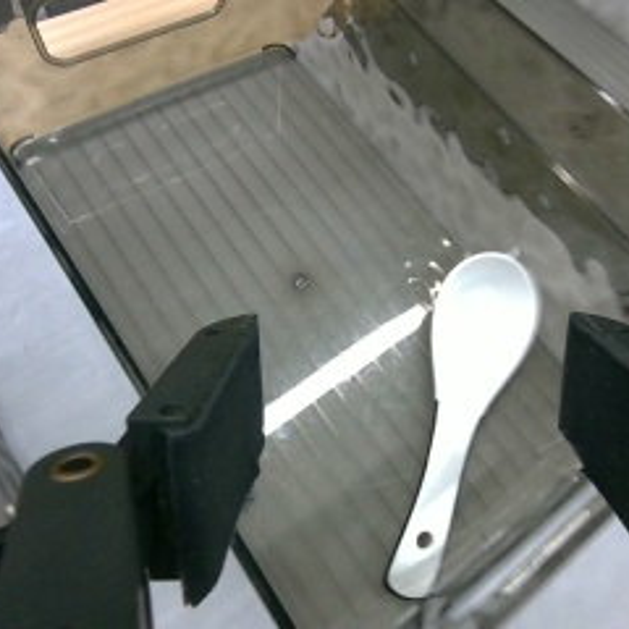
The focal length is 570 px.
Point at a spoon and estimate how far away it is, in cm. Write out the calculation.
Location: (486, 305)
Endpoints: (416, 597), (501, 256)
Size in the image = sqrt((501 - 416)^2 + (597 - 256)^2) = 351 px
Actual size: about 13.4 cm
Distance = focal length * actual size / size in the image = 570 * 13.4 / 351 = 21.8 cm
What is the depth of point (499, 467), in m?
0.225
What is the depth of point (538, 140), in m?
0.235
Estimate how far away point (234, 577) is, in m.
0.195
